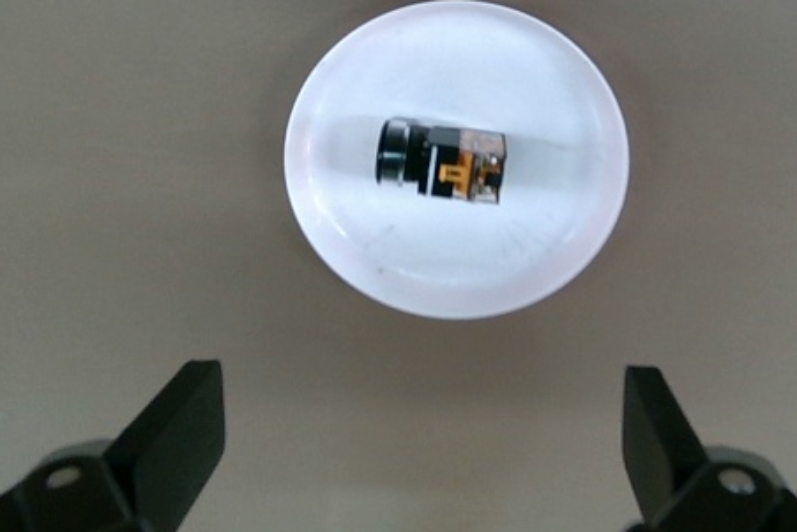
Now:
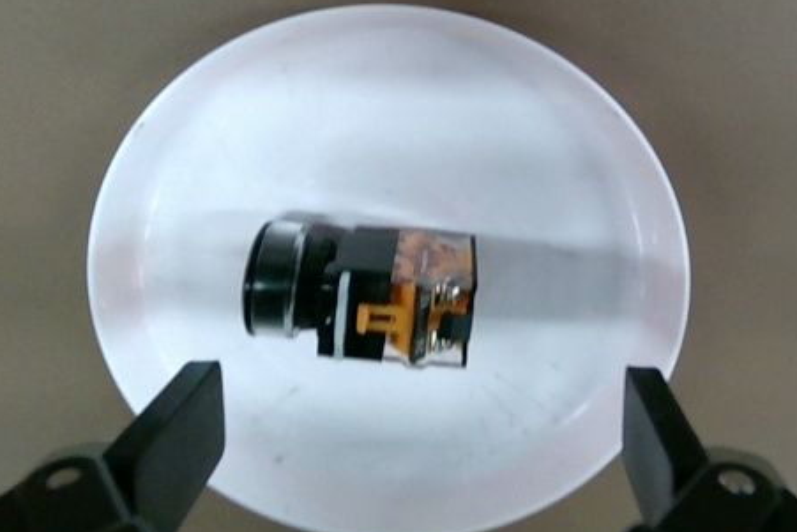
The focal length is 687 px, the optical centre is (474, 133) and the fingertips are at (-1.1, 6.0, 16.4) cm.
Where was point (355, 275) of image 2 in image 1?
[439, 148]
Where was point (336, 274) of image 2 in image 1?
[429, 147]
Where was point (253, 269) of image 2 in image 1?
[382, 146]
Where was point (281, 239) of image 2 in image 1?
[396, 130]
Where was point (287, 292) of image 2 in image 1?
[400, 159]
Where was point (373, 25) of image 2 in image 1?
[450, 10]
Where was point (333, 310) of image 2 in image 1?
[427, 167]
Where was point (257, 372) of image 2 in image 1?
[370, 215]
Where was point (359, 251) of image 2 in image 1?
[440, 137]
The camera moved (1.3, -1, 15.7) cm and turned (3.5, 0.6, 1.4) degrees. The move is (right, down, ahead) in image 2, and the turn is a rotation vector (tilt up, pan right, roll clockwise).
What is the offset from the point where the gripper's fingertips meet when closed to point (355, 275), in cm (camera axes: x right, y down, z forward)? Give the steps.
In image 1: (439, 148)
Lens distortion: small
With the camera's turn undone = (439, 148) rotated by (-3.5, -0.6, -1.4) degrees = (433, 191)
Parallax in y = 191 - 275 = -84 px
Pixels from centre = 191 - 133 = 58 px
Depth = (focal length * move down - pixels from centre * move ahead) / parallax = (687 * (-1) - 58 * 15.7) / (-84) = (-687 - 910.6) / (-84) = -1597.6 / (-84) = 19.0 cm
Right of the camera = (x - centre x) * depth / focal length = (355 - 474) * 19.0 / 687 = -3.3 cm
Down from the camera = (y - centre y) * depth / focal length = (275 - 133) * 19.0 / 687 = 3.9 cm
From the fingertips = (right, down, depth) - fingertips = (-3.3, 3.9, 19.0) - (-1.1, 6.0, 16.4) = (-2.2, -2.1, 2.6) cm
Between the fingers? no
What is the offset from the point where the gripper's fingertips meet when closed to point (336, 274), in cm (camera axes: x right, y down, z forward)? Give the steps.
In image 1: (429, 147)
Lens distortion: small
With the camera's turn undone = (429, 147) rotated by (-3.5, -0.6, -1.4) degrees = (422, 190)
Parallax in x = 422 - 336 = 86 px
Pixels from centre = 422 - 474 = -52 px
Depth = (focal length * move right - pixels from centre * move ahead) / parallax = (687 * 1.3 - (-52) * 15.7) / 86 = (893.1 - (-816.4)) / 86 = 1709.5 / 86 = 19.9 cm
Right of the camera = (x - centre x) * depth / focal length = (336 - 474) * 19.9 / 687 = -4.0 cm
Down from the camera = (y - centre y) * depth / focal length = (274 - 133) * 19.9 / 687 = 4.1 cm
From the fingertips = (right, down, depth) - fingertips = (-4.0, 4.1, 19.9) - (-1.1, 6.0, 16.4) = (-2.9, -1.9, 3.5) cm
Between the fingers? no
